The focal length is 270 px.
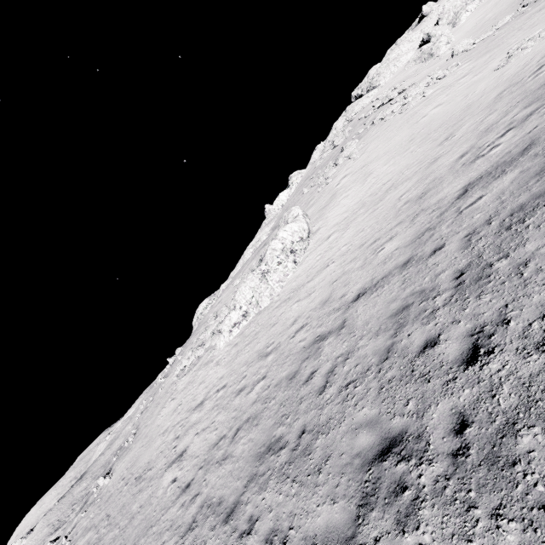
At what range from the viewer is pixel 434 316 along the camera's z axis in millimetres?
6570

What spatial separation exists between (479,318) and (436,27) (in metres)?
91.4

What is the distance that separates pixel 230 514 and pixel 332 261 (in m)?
12.3

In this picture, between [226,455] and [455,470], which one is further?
[226,455]

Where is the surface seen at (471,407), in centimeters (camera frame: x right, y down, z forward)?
(315, 214, 431)

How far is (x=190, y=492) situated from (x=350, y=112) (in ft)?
254

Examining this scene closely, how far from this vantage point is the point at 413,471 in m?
4.26

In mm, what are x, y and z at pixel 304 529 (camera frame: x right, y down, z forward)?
(590, 4740, 5031)

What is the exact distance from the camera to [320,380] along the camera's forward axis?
27.5 feet

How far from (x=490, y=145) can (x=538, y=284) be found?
34.5ft

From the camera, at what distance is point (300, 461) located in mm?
6469

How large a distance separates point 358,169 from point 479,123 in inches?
427

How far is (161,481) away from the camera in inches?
489

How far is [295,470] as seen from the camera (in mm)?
6367

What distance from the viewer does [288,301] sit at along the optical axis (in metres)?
16.9

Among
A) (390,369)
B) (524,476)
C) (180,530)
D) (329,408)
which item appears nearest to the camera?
(524,476)

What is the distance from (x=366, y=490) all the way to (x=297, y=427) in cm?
316

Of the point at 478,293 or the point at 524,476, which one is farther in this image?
the point at 478,293

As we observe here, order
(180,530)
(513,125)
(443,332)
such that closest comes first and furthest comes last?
1. (443,332)
2. (180,530)
3. (513,125)

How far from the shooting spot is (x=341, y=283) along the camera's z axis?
1302cm

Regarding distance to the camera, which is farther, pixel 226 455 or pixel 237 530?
pixel 226 455

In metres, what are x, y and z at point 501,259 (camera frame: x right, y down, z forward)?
(5.31, -0.31, 6.33)

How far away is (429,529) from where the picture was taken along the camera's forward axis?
355 centimetres
